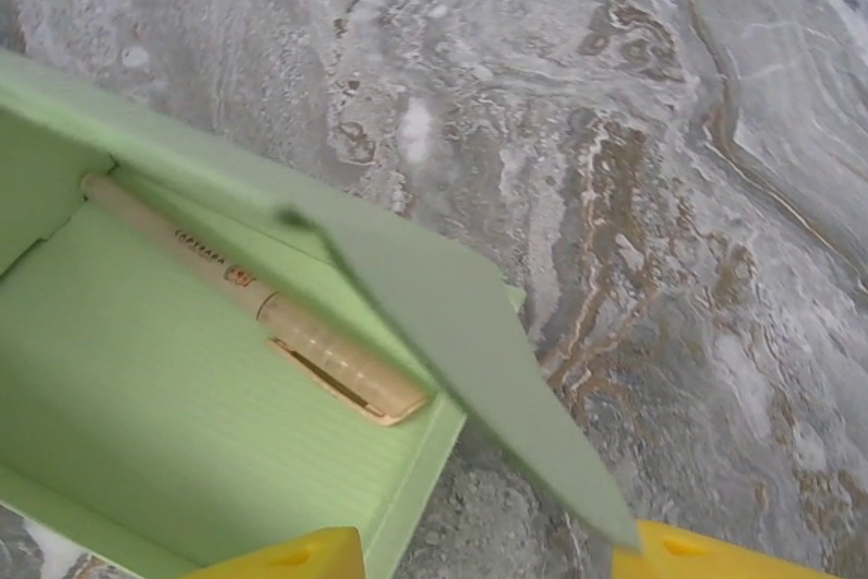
Where would you grab the box at (179, 375), its right or left side, to pull it in toward the middle of the image? Return JSON.
Answer:
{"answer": "right"}
Should the camera pan right to bring the tan pen at (255, 306) to the centre of the shot? Return JSON.
Answer:
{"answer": "no"}
